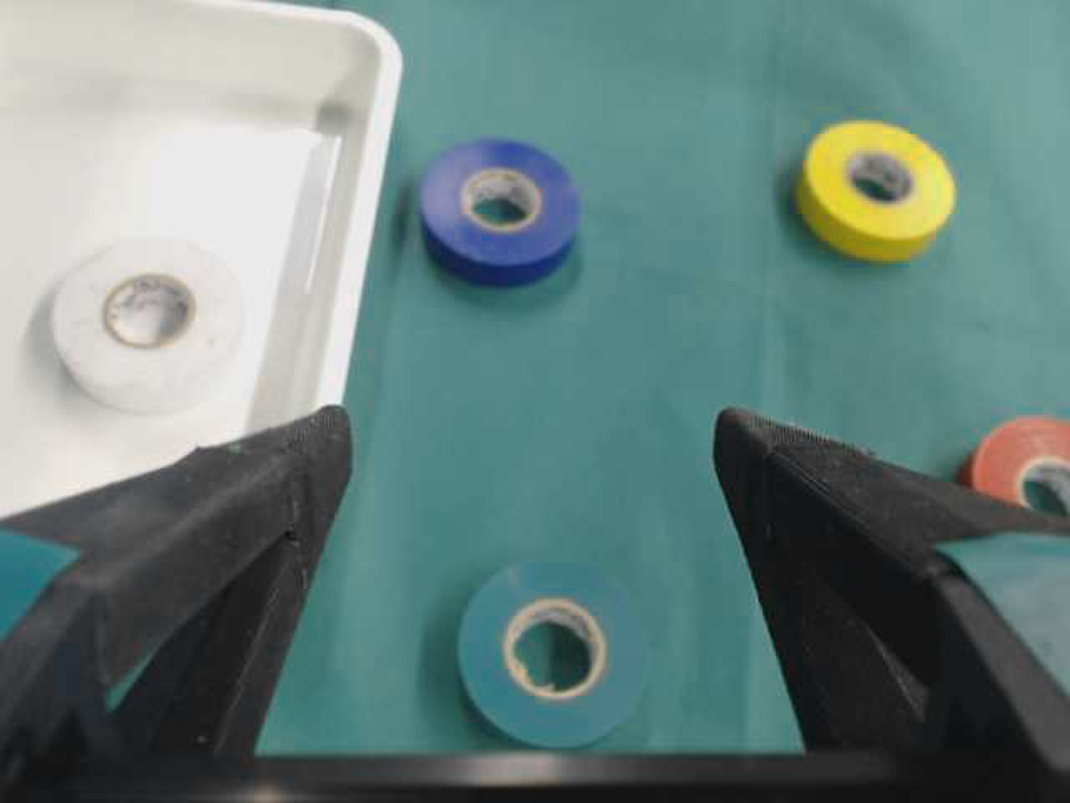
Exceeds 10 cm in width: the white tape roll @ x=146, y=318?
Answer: no
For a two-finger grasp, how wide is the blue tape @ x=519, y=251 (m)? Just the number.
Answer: 0.073
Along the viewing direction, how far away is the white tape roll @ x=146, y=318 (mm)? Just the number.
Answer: 452
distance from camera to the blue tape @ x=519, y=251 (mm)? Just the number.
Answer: 477
